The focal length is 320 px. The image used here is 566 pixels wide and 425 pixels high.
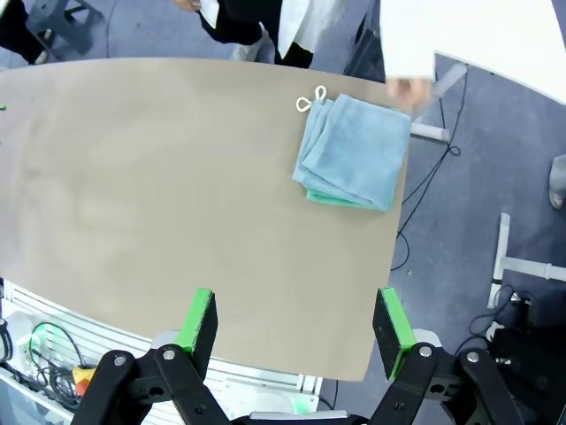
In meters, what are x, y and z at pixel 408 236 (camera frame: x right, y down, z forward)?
(0.594, 0.085, 1.463)

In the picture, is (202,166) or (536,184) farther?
(536,184)

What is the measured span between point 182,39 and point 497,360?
2343mm

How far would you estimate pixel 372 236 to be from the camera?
0.587 metres

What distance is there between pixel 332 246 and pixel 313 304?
0.114m

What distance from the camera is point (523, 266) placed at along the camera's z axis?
3.894ft

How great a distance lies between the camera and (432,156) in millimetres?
1464

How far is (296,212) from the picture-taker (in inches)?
23.36

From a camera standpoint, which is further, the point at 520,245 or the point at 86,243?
the point at 520,245

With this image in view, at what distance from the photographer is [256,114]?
0.601m

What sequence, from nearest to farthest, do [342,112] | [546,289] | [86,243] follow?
[342,112]
[86,243]
[546,289]

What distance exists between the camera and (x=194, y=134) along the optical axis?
1.983 ft

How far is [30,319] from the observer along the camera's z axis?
748 mm

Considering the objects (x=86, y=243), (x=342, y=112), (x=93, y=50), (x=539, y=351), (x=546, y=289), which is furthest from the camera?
(x=93, y=50)

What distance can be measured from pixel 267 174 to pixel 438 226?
46.17 inches

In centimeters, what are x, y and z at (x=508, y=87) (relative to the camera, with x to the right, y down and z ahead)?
(132.1, -77.5, 144.2)

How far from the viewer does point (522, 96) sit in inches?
56.58

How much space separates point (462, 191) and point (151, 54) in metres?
1.835

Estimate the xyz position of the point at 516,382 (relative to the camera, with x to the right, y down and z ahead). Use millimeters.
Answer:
(1057, 744, 1039)

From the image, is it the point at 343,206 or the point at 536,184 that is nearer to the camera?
the point at 343,206

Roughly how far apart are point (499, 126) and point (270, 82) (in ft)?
4.928

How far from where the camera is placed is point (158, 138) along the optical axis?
607 mm

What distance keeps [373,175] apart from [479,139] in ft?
4.288
